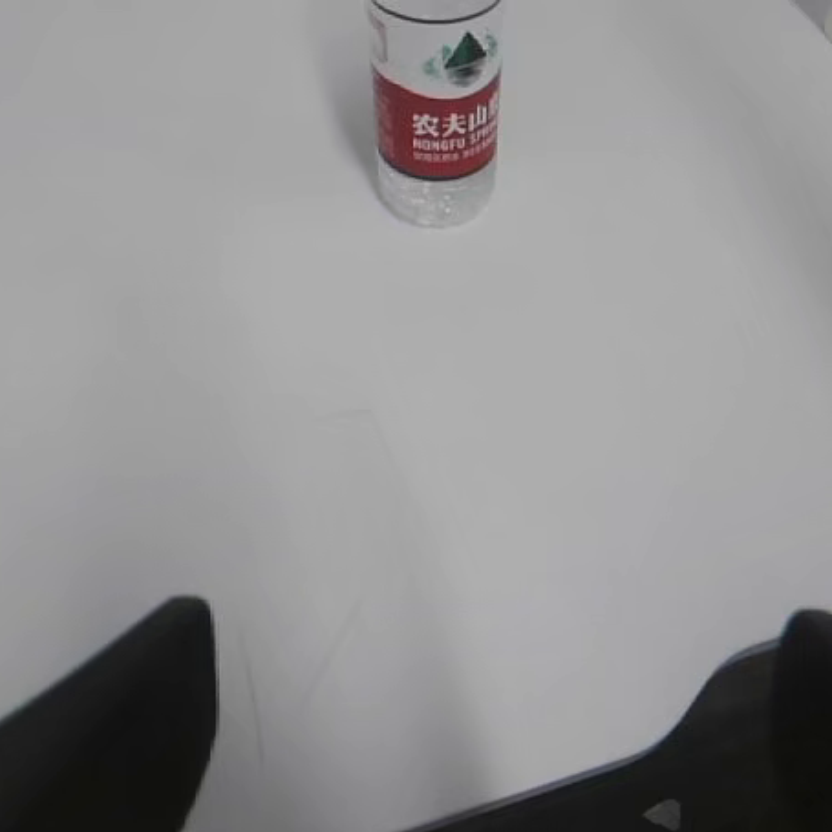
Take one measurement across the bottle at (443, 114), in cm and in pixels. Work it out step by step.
Actual span ≈ 6.1 cm
Edge pixels: (373, 114), (498, 114)
Span in pixels = 498 - 373 = 125 px
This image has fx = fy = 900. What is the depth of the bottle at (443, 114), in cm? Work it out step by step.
Distance from the camera = focal length × actual span / span in pixels = 900 × 6.1 / 125 = 43.9 cm
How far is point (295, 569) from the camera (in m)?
0.364
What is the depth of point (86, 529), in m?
0.372
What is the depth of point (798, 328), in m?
0.445
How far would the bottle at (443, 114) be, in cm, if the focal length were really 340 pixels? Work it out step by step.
Distance from the camera = focal length × actual span / span in pixels = 340 × 6.1 / 125 = 16.6 cm
